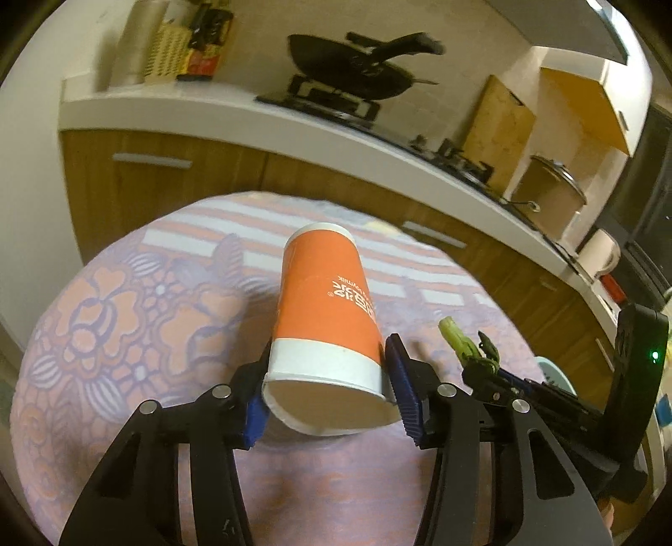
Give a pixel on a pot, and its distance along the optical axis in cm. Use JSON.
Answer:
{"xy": [549, 188], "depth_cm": 58.1}

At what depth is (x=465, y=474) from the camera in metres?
0.042

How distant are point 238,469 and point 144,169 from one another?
390mm

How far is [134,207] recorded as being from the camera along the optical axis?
0.315 meters

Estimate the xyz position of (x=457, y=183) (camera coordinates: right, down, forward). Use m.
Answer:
(0.200, -0.157, 0.373)

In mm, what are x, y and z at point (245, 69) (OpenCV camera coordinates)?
(-288, -674, 589)

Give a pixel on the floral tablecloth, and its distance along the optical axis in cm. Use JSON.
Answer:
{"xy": [126, 318], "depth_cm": 13.3}

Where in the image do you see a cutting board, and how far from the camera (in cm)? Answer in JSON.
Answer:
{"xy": [500, 126], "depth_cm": 73.9}

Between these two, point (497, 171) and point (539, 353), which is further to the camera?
point (497, 171)

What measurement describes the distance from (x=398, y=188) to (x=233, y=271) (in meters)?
0.261

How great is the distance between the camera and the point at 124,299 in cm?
14.1

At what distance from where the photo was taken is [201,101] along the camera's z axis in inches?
9.14

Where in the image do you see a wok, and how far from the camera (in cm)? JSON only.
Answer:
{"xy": [352, 63], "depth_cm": 35.5}

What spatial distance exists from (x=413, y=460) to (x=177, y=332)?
18.7 cm

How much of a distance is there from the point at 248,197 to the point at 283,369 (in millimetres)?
258

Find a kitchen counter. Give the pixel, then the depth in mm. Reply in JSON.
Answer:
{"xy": [209, 105], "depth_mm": 238}

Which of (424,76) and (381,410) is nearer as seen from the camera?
(381,410)

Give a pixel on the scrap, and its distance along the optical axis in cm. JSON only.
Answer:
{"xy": [458, 336], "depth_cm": 19.5}

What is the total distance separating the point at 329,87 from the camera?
478mm

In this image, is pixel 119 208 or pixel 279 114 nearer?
pixel 279 114

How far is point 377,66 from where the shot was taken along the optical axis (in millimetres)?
354

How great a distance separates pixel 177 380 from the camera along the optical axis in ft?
0.415

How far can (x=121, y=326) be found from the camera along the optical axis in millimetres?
128
